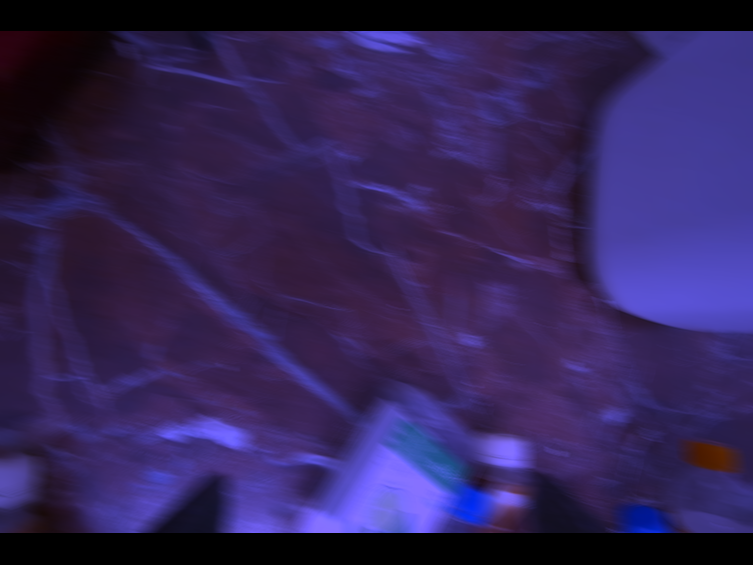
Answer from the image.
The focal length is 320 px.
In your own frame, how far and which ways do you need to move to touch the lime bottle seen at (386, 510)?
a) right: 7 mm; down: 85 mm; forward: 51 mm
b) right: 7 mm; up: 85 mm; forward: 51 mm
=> a
